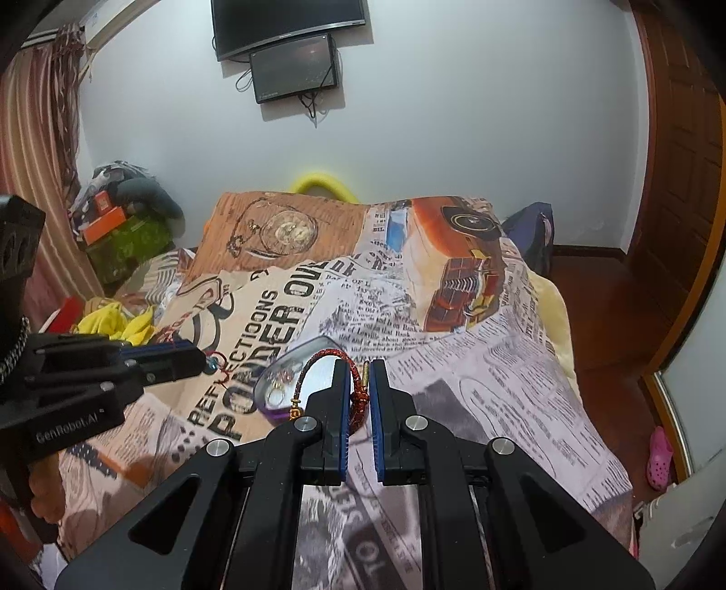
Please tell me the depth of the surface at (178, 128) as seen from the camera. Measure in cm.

115 centimeters

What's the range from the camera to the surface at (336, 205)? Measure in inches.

32 inches

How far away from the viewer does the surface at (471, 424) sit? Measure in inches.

8 inches

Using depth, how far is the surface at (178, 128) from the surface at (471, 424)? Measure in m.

1.82 meters

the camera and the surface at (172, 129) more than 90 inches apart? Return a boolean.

false

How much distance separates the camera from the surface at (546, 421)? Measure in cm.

19 centimeters

